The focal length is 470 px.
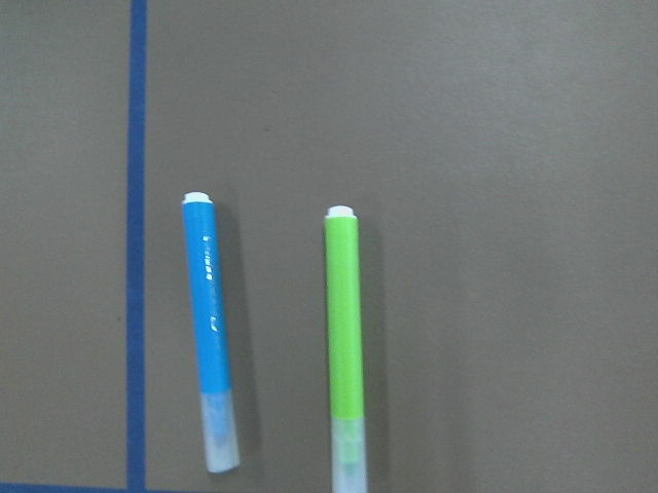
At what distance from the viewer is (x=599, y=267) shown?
221 millimetres

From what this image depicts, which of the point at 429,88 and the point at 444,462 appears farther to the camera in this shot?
the point at 429,88

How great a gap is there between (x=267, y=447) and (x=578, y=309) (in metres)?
0.161

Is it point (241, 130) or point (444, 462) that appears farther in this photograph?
point (241, 130)

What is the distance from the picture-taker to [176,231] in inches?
9.90

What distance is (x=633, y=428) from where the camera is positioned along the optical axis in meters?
0.211

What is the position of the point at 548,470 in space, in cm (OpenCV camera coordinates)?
(9.9, 10.2, 21.3)

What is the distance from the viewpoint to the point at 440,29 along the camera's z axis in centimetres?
24.7

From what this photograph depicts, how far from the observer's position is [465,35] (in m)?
0.244

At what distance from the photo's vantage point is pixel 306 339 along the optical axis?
23.5 centimetres

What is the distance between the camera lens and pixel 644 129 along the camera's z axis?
0.226 metres

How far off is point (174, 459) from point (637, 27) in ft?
1.032

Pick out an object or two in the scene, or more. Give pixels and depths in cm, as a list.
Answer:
- blue pen [210, 328]: 22.9 cm
- green marker [343, 339]: 21.9 cm

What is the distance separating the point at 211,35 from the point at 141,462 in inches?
9.05

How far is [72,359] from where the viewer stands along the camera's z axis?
250 mm

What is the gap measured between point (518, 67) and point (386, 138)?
0.246 ft

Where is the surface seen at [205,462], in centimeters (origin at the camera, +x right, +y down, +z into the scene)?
(-6.1, 10.7, 23.3)
